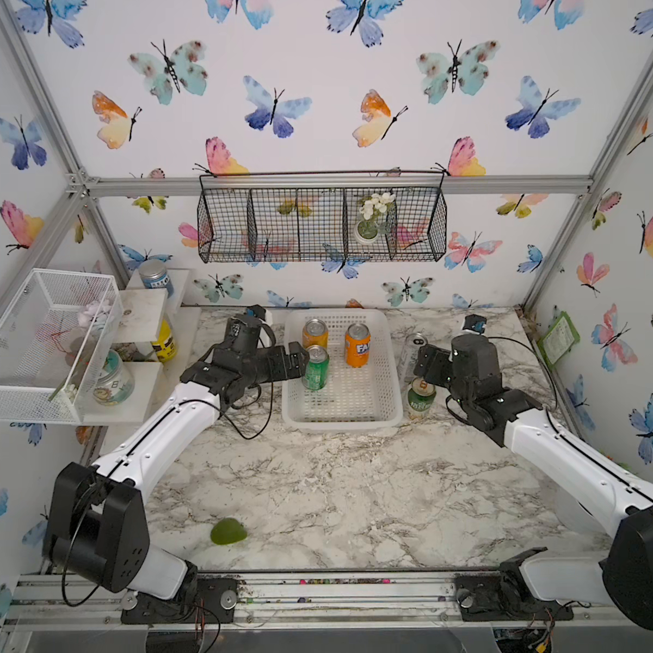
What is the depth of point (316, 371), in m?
0.983
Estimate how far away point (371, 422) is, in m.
0.985
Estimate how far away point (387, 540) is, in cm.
82.6
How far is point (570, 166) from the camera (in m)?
0.948
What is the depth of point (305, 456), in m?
0.939
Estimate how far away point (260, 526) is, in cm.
84.2
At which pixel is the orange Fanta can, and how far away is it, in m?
(357, 336), 1.016 m
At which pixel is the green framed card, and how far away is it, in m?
(562, 334), 1.103 m
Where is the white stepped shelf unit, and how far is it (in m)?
(174, 307), 1.021 m
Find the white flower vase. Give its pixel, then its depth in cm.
(375, 210), 90.9 cm
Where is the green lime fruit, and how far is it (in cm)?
(232, 528), 82.1 cm
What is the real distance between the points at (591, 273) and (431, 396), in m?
0.510
